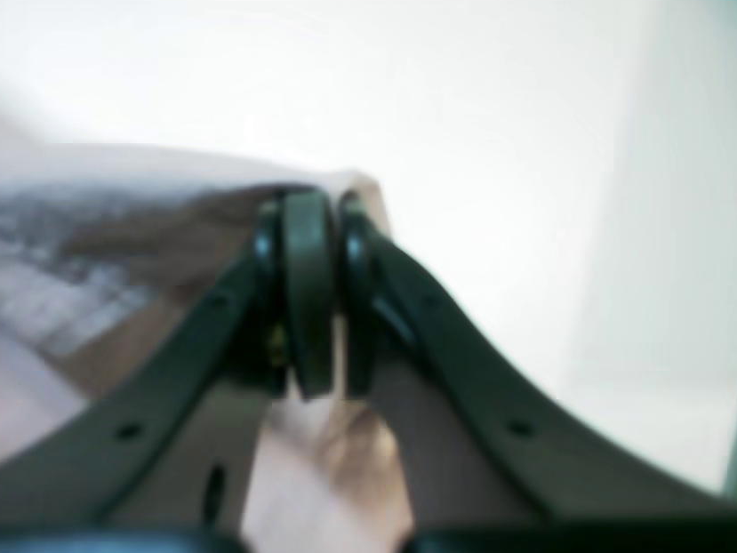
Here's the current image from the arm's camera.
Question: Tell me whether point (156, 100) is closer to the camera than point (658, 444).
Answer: yes

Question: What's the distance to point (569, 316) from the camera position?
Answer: 0.277m

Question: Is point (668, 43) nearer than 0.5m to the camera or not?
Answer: yes

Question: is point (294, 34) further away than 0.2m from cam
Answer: yes

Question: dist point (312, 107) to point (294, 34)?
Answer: 0.044m

